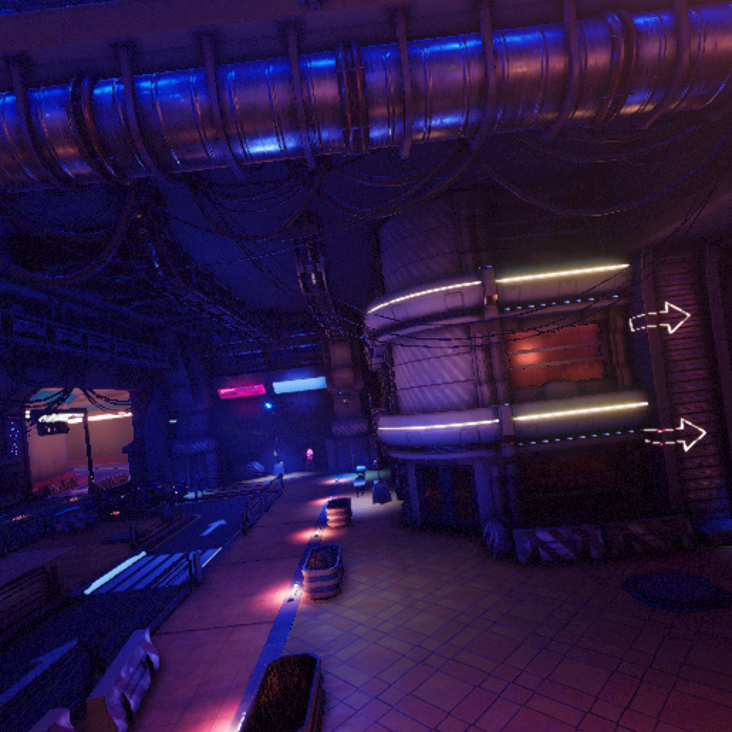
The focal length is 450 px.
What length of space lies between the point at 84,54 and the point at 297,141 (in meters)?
4.08

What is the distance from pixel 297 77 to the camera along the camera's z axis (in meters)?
8.45

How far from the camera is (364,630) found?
1046 cm

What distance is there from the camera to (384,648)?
9.57 m

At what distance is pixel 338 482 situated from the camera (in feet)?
102

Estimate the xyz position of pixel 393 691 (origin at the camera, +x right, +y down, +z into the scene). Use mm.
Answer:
(502, 6048, 8099)

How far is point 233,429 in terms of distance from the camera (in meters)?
39.1

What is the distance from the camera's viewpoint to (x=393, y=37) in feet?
30.3

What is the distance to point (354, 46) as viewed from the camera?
867 cm

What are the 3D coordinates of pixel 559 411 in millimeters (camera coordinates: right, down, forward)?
(6485, 1571, 15244)

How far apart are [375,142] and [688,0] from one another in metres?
6.58

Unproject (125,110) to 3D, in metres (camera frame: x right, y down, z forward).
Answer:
(-4.41, -4.66, 8.59)

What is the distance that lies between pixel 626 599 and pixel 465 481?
6.81m

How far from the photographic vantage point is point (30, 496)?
40912 millimetres

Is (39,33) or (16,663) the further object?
(16,663)

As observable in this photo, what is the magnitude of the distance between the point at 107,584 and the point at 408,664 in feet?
42.1

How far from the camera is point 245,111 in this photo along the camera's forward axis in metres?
8.67

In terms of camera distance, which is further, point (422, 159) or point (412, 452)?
point (412, 452)

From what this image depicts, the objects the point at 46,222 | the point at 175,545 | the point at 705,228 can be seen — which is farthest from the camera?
the point at 175,545

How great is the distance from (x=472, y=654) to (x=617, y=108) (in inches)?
442

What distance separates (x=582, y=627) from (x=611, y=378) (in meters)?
9.57

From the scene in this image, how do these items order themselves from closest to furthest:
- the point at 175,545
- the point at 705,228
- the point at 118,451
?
the point at 705,228 → the point at 175,545 → the point at 118,451
